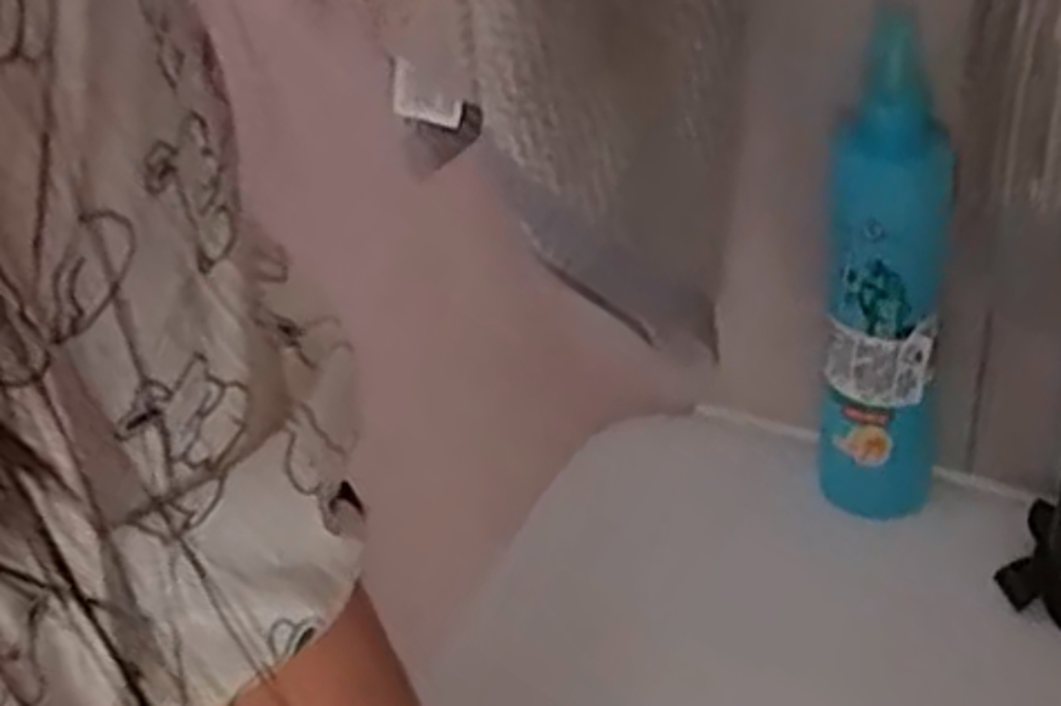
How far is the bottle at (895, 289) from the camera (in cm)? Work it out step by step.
Edges: (898, 0), (876, 518)
Physical span ≈ 19.0 cm
Span in the image = √((898 − 876)² + (518 − 0)²) = 518 px
Focal length ≈ 1360 px
Distance from the camera = focal length × physical span / span in the image = 1360 × 19.0 / 518 = 49.9 cm
